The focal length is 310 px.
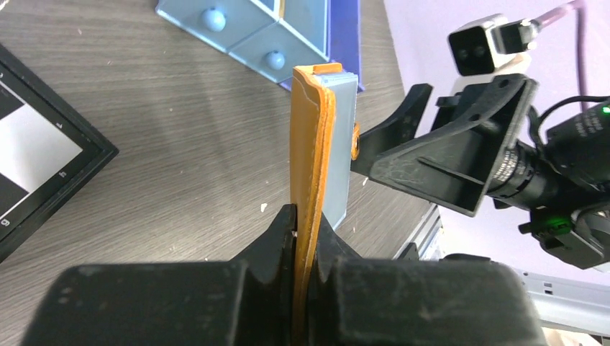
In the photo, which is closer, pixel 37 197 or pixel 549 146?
pixel 37 197

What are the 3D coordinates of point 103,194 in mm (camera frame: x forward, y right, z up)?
(214, -140, -14)

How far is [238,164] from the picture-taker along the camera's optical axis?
0.31 m

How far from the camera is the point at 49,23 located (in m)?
0.20

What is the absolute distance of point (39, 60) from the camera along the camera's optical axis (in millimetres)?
196

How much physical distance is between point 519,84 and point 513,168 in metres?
0.07

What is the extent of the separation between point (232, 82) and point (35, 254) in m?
0.21

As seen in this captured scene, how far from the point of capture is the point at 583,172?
0.779ft

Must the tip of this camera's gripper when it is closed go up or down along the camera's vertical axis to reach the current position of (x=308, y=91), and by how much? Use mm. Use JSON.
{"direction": "up", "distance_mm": 43}

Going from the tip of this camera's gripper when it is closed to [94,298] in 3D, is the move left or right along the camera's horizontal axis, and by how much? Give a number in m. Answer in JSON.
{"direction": "left", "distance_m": 0.018}

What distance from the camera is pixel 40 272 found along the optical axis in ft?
0.60

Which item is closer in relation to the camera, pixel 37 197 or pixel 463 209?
pixel 37 197

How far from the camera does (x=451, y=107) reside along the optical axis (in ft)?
0.88

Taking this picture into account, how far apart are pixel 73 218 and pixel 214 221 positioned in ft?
0.35

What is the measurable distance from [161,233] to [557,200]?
336 mm

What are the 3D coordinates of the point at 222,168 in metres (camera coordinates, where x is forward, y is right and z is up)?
(0.295, -0.078, 0.005)

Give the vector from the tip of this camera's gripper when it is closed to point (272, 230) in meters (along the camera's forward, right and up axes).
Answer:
(-0.042, -0.008, -0.001)

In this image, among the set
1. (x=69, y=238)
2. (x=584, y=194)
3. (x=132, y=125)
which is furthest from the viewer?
(x=584, y=194)

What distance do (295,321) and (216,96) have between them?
258 millimetres

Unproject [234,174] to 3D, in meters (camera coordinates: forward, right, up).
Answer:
(0.305, -0.069, -0.001)

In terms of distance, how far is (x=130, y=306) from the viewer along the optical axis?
0.03m

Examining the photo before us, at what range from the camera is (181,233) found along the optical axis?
25.5cm

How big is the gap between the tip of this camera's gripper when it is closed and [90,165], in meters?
0.14

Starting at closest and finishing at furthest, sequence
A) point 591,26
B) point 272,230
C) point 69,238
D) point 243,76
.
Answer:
point 272,230
point 69,238
point 243,76
point 591,26

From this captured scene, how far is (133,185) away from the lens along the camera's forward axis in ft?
0.75

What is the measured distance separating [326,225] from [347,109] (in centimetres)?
5.6

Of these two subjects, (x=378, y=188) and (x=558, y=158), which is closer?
(x=558, y=158)
